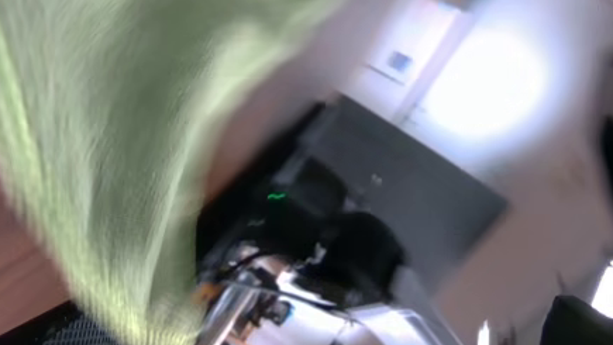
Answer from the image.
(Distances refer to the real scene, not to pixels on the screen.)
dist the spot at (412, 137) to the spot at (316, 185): 1.6 metres
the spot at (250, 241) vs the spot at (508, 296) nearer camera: the spot at (250, 241)
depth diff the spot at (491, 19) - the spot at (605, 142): 2.8 metres
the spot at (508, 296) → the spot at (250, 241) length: 3.5 metres
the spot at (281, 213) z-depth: 0.4 metres
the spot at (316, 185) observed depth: 2.0 metres
